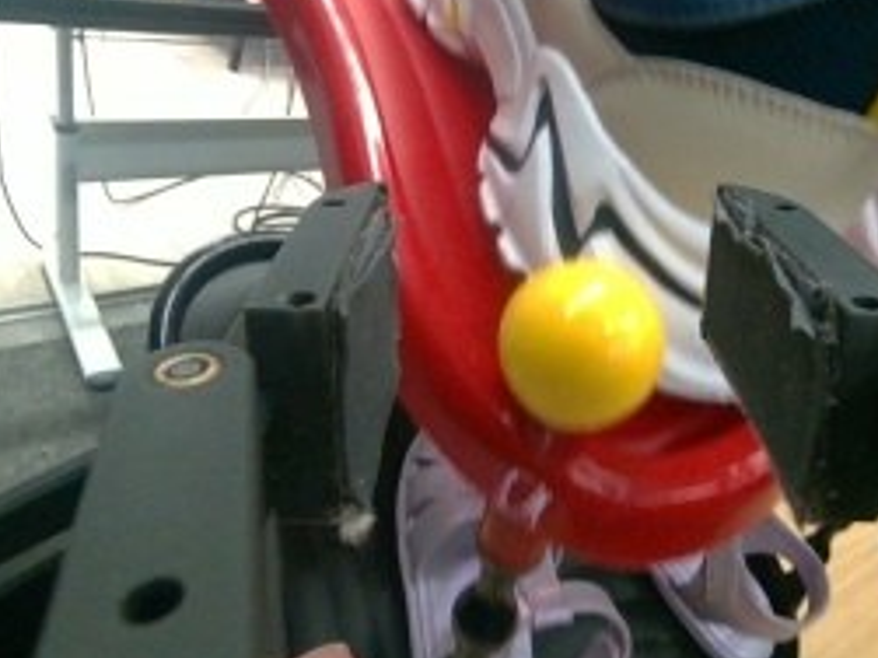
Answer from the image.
| more distant: the sandal seen at x=439, y=505 or the yellow ball | The sandal |
| the yellow ball est. width | 1.2 inches |
| distance the sneaker seen at x=711, y=1 to the yellow ball seen at x=582, y=323 | 2.6 inches |
